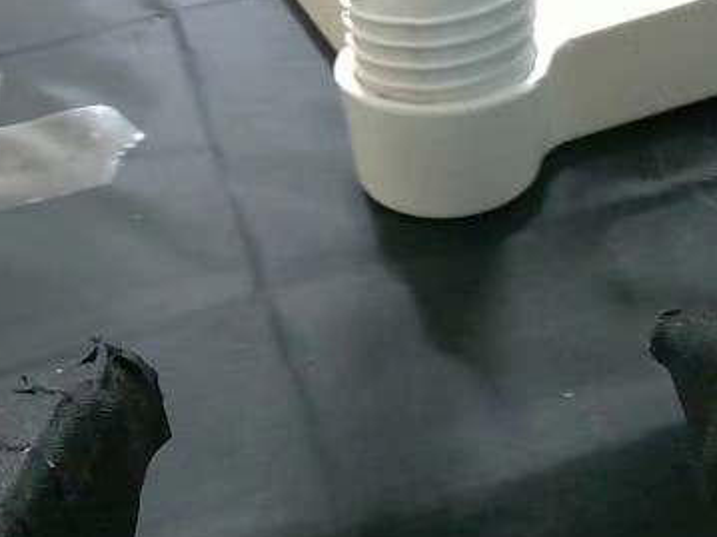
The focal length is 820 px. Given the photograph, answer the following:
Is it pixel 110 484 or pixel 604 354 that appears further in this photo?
pixel 604 354

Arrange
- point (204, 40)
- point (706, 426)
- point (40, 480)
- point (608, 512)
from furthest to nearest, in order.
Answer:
point (204, 40), point (608, 512), point (706, 426), point (40, 480)

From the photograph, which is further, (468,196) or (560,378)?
(468,196)

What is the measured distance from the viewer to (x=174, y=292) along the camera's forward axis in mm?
205

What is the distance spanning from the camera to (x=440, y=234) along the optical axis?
208 millimetres

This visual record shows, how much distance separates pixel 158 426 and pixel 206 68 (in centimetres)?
22.5

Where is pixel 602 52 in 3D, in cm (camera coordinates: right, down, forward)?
(6.3, -5.6, 21.1)

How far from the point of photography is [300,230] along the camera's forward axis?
8.59 inches

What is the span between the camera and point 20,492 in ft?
0.23

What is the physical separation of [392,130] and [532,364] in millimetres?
67

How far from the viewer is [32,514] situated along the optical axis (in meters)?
0.07

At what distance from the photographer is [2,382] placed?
189mm

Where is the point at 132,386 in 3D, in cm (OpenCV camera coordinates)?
(-2.6, 1.4, 9.4)

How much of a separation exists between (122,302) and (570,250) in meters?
0.11

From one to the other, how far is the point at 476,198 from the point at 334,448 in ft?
0.25

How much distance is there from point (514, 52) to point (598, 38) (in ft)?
0.12

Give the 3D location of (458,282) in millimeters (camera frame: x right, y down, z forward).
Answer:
(24, 3, 194)

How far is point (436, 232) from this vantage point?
209 millimetres

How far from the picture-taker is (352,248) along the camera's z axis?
0.21m

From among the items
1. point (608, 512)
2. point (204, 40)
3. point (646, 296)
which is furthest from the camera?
point (204, 40)

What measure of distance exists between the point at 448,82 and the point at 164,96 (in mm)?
139

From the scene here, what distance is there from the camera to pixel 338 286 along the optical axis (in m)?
0.20

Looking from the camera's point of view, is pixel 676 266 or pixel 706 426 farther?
pixel 676 266
